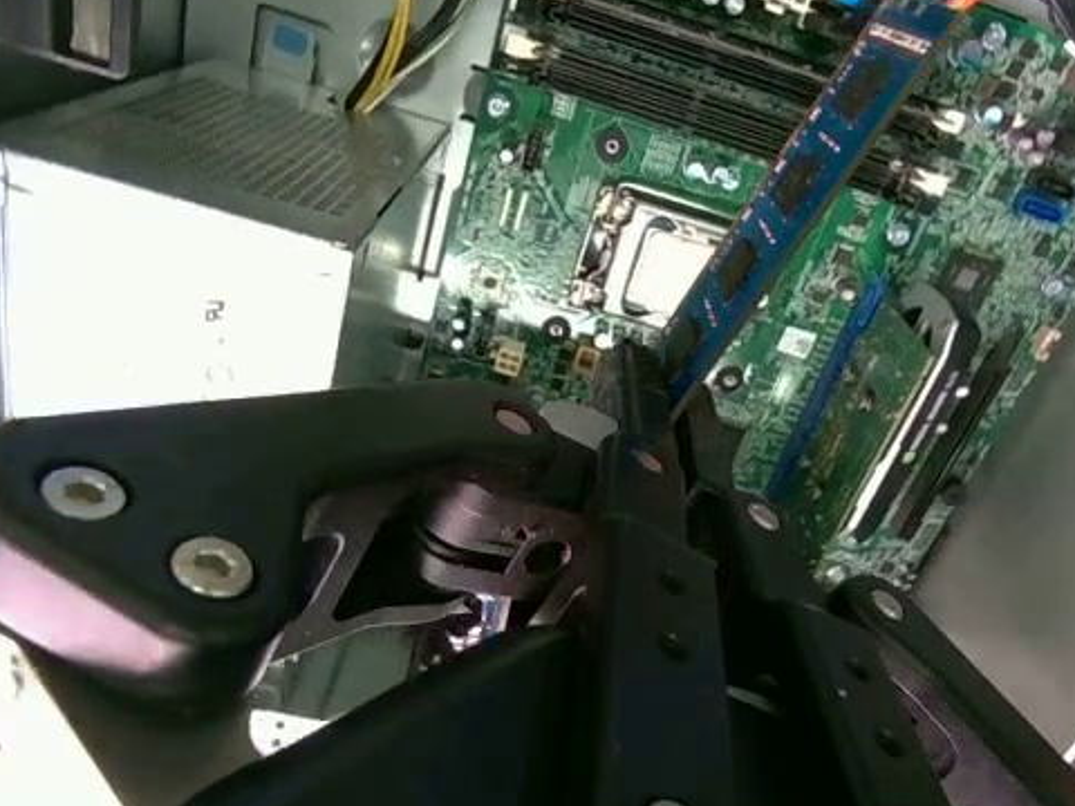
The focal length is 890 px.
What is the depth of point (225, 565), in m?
0.072
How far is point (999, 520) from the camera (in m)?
0.367
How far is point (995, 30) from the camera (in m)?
0.298
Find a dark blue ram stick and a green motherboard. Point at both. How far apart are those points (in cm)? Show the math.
Dark blue ram stick: at (905, 32), depth ≈ 13.1 cm
Green motherboard: at (650, 79), depth ≈ 30.5 cm
Gap in the image plane ≈ 7.3 cm
Depth gap = 30.5 - 13.1 = 17.4 cm
Straight-line distance = sqrt(gap in the image plane^2 + depth gap^2) = sqrt(7.3^2 + 17.4^2) = 18.9 cm
